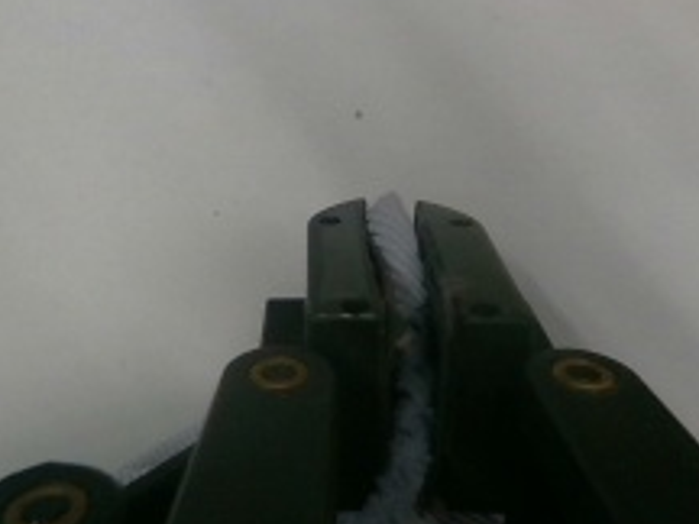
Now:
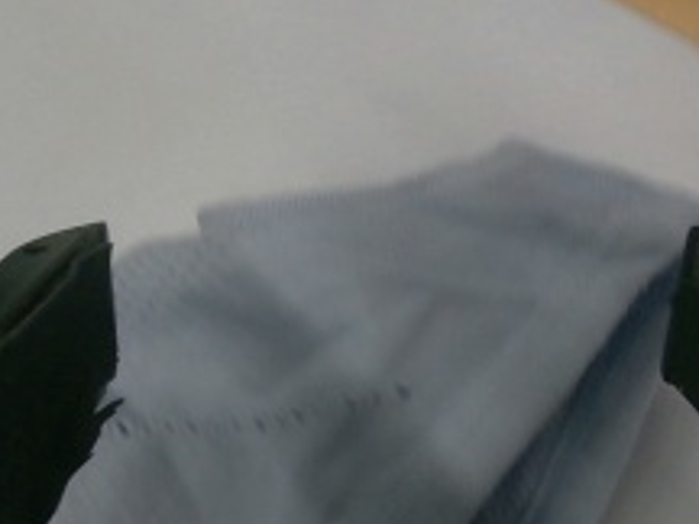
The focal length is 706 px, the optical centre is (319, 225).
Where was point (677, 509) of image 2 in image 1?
out of view
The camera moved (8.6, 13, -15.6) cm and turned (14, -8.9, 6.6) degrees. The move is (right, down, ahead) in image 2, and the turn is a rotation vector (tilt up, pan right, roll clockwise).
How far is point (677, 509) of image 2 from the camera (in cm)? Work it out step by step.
Match in image 1: out of view, so can't triangulate
Depth ≈ 15.8 cm
